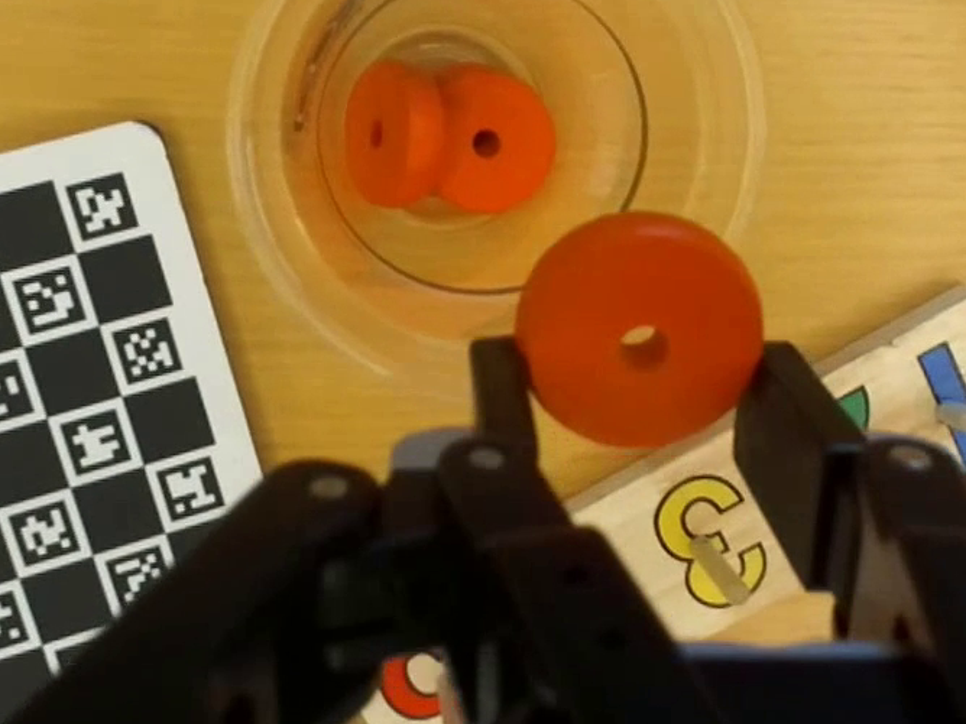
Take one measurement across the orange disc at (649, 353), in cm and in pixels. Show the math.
Physical size ≈ 3.7 cm
Edge pixels: (604, 217), (677, 438)
Apparent size = √((677 − 604)² + (438 − 217)²) = 233 px
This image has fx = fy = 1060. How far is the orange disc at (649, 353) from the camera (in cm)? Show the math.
Depth = focal length × physical size / apparent size = 1060 × 3.7 / 233 = 16.8 cm
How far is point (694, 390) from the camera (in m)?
0.165
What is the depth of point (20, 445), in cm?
28.0
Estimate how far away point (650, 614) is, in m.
0.092
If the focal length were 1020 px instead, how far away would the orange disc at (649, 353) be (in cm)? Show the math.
Depth = focal length × physical size / apparent size = 1020 × 3.7 / 233 = 16.2 cm
